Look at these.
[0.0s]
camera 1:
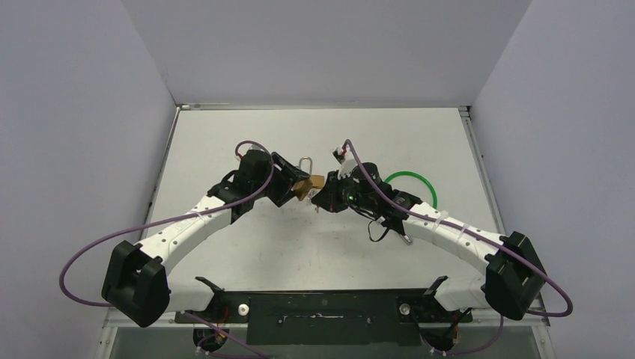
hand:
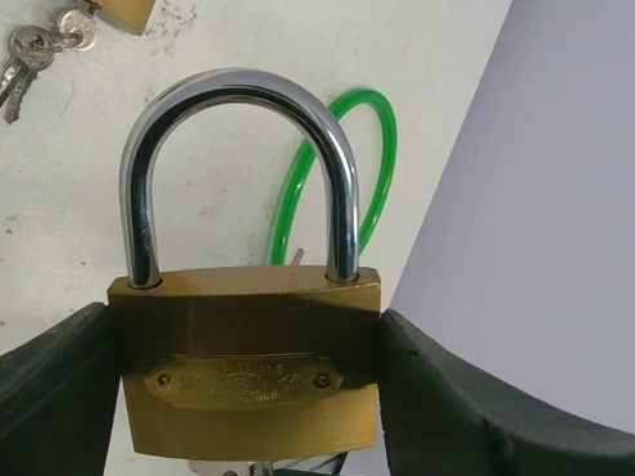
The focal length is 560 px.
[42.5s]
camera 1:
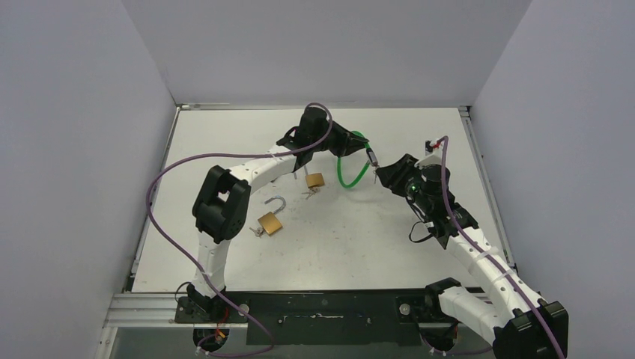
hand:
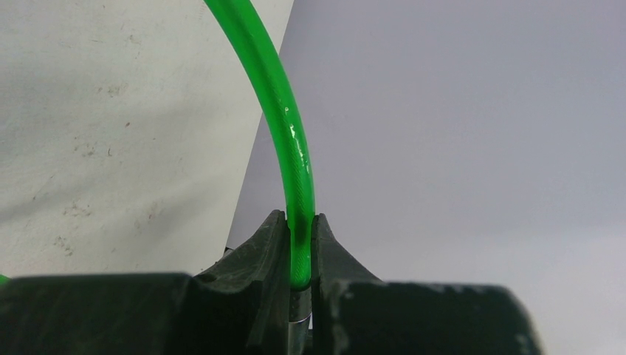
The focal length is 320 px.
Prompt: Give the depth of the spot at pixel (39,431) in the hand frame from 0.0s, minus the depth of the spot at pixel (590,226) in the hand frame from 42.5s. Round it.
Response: -49 cm

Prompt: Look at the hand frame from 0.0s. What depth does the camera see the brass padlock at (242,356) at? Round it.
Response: 14 cm

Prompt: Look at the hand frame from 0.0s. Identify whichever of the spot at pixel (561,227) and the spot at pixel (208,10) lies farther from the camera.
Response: the spot at pixel (561,227)

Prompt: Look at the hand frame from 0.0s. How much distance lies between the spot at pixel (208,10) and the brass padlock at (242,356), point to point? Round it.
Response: 24 cm

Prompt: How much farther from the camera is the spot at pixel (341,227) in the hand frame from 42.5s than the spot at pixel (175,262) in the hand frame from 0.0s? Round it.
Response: 31 cm

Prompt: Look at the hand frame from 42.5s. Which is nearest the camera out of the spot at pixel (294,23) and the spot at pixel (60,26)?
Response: the spot at pixel (60,26)

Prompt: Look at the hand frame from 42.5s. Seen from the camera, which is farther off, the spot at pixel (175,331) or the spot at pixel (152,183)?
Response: the spot at pixel (152,183)

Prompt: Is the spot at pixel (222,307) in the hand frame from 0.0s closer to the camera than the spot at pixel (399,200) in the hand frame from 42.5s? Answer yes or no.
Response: yes

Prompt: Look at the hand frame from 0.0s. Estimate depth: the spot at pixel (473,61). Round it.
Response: 70 cm

